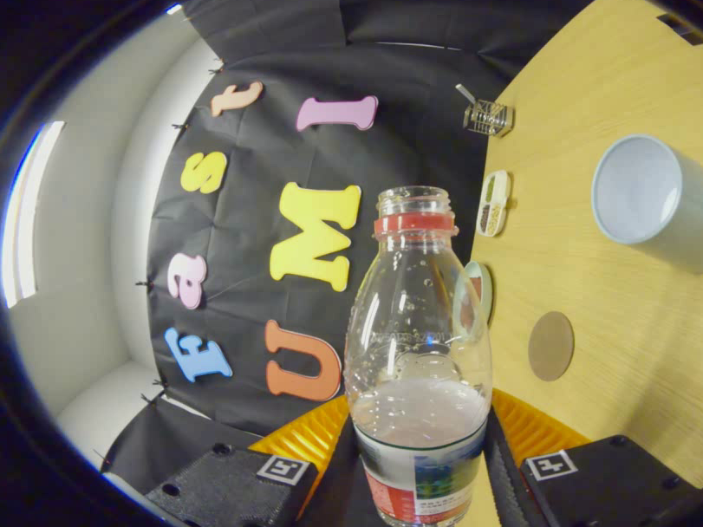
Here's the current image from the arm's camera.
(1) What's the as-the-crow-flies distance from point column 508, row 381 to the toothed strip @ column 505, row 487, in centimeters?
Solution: Approximately 39.4 cm
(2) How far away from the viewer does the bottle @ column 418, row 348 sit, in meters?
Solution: Approximately 0.086 m
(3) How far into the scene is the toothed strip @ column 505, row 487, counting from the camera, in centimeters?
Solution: Approximately 5.0 cm
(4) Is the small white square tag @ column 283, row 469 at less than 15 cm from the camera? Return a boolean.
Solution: True
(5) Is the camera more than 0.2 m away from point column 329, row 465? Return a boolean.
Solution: False
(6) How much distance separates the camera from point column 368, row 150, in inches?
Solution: Approximately 32.3 in
